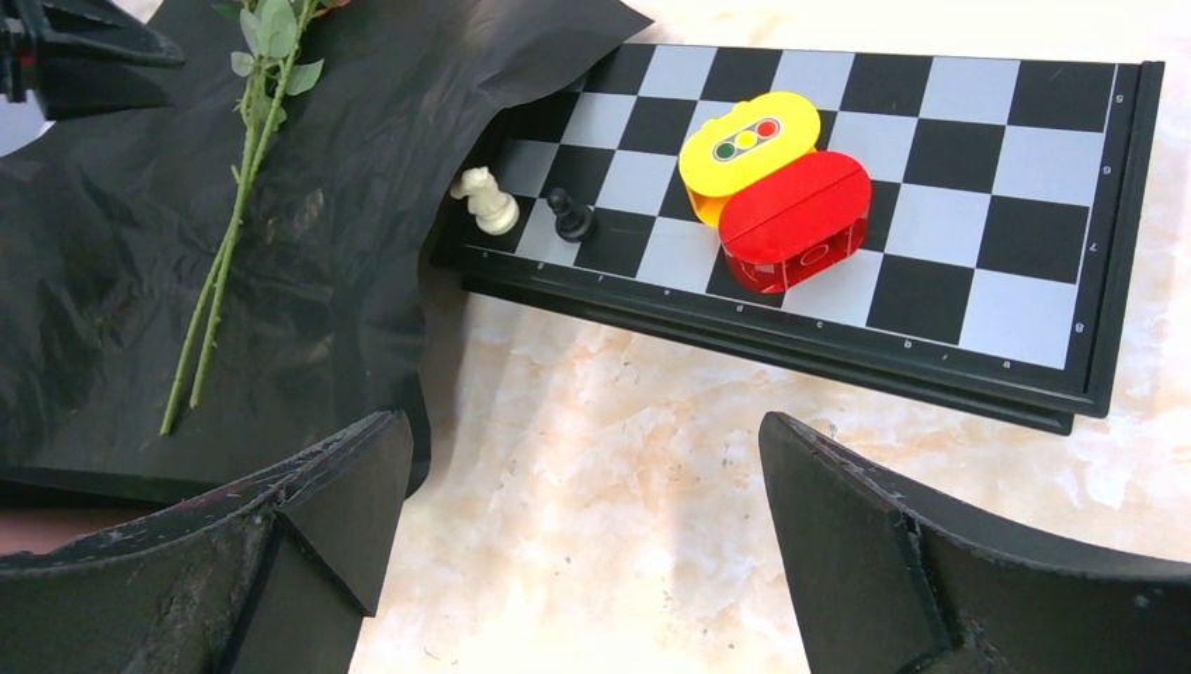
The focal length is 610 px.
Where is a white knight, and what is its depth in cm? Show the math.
Pixel: (493, 209)
Edges: (462, 174), (511, 228)
Size in the image = √((511 − 462)² + (228 − 174)²) = 73 px
Physical size ≈ 4.0 cm
Distance = focal length × physical size / size in the image = 610 × 4.0 / 73 = 33.4 cm
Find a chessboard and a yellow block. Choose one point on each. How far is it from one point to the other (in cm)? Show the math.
Chessboard: pixel (965, 319), depth ≈ 24.6 cm
Yellow block: pixel (750, 141), depth ≈ 26.7 cm
Offset across the image ≈ 11.5 cm
Depth offset = 26.7 − 24.6 = 2.1 cm
Total distance = √(offset across the image² + depth offset²) = √(11.5² + 2.1²) = 11.7 cm
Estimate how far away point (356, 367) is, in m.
0.375
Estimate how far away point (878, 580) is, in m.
0.087
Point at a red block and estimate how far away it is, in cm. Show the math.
Pixel: (795, 216)
Edges: (727, 260), (870, 181)
Size in the image = √((870 − 727)² + (260 − 181)²) = 163 px
Physical size ≈ 6.5 cm
Distance = focal length × physical size / size in the image = 610 × 6.5 / 163 = 24.3 cm
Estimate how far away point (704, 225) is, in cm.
29.7
